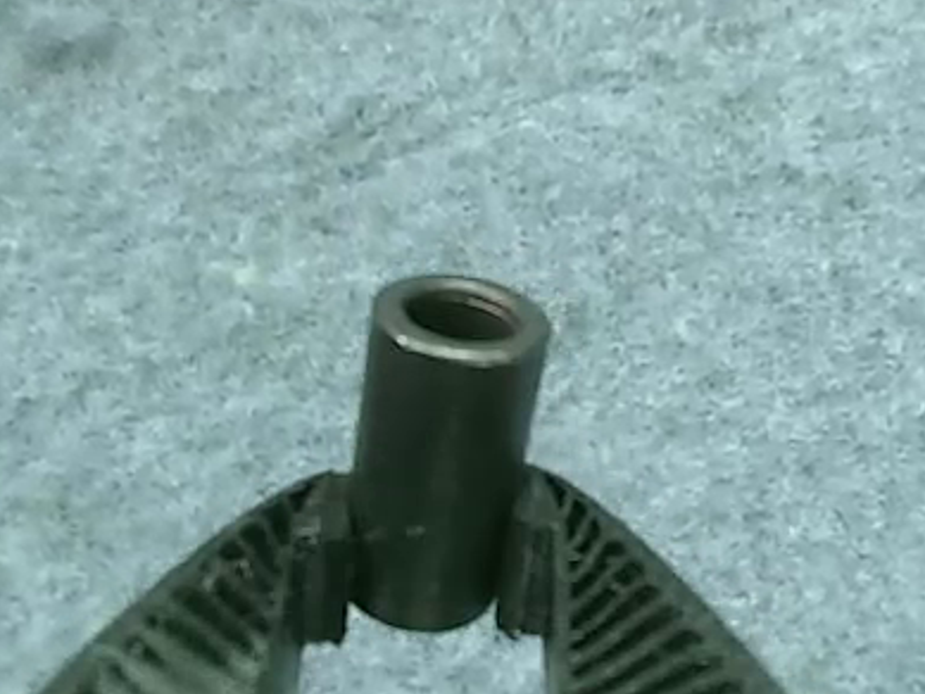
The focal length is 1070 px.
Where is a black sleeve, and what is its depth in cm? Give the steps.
Location: (448, 431)
Edge pixels: (422, 631), (466, 277)
Size in pixels = sqrt((466 - 422)^2 + (631 - 277)^2) = 357 px
True size ≈ 3.9 cm
Distance = focal length * true size / size in pixels = 1070 * 3.9 / 357 = 11.7 cm
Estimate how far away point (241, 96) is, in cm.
18.9
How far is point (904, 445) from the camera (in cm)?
17.7
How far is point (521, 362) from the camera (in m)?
0.106
